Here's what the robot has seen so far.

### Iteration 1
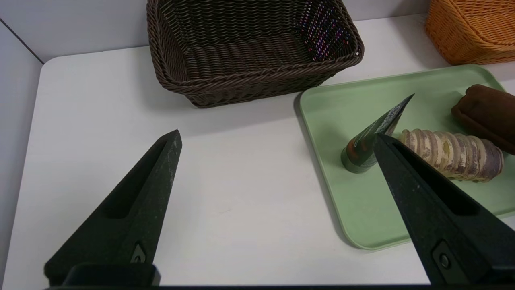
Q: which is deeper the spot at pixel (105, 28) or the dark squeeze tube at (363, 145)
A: The spot at pixel (105, 28).

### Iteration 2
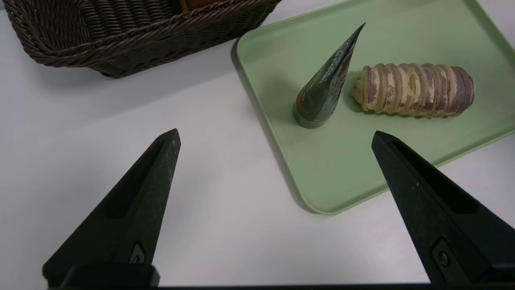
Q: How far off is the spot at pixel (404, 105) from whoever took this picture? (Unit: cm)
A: 31.8 cm.
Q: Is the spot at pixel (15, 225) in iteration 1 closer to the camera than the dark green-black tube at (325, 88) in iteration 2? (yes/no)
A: No.

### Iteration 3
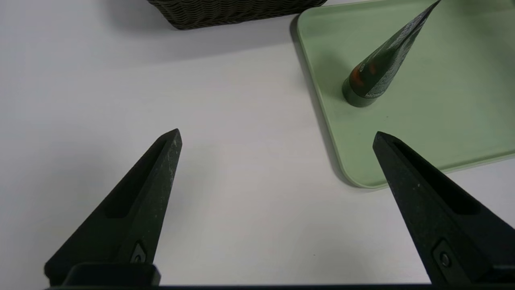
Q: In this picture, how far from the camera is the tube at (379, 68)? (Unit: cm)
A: 26.5 cm.
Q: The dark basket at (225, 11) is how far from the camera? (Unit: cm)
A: 33.9 cm.
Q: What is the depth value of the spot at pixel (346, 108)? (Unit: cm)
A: 34.2 cm.

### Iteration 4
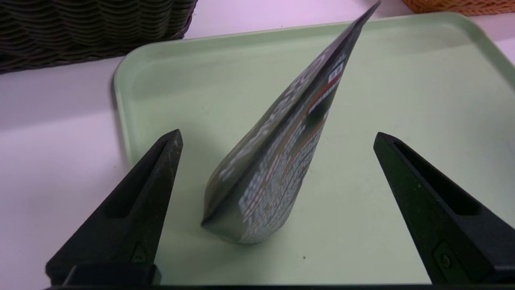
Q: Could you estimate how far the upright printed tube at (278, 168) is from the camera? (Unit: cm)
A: 7.2 cm.
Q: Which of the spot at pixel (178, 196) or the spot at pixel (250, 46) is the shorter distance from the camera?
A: The spot at pixel (178, 196).
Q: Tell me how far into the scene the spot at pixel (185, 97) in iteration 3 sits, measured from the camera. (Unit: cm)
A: 33.3 cm.

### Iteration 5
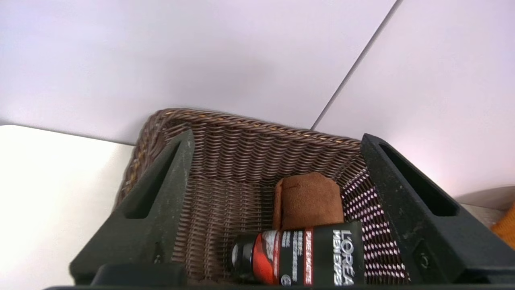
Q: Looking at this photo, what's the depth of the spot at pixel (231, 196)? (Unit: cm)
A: 34.4 cm.
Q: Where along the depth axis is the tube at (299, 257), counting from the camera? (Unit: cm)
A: 24.4 cm.
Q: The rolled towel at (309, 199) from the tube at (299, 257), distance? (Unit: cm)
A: 7.0 cm.
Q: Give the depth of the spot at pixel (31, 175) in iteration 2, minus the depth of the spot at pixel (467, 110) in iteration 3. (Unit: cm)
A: -4.7 cm.
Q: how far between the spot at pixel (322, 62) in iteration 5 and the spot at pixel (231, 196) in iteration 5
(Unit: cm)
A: 20.3 cm.
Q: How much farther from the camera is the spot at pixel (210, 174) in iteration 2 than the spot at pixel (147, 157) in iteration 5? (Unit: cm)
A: 7.3 cm.
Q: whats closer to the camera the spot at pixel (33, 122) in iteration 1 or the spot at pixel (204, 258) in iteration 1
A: The spot at pixel (204, 258) in iteration 1.
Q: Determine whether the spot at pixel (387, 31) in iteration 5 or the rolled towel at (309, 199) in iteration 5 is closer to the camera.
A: The spot at pixel (387, 31) in iteration 5.
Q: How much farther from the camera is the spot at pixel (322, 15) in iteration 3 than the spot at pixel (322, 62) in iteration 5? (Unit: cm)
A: 15.3 cm.
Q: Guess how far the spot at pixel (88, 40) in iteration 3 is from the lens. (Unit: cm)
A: 34.8 cm.
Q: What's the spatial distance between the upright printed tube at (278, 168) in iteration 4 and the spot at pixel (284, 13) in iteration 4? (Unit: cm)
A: 23.9 cm.
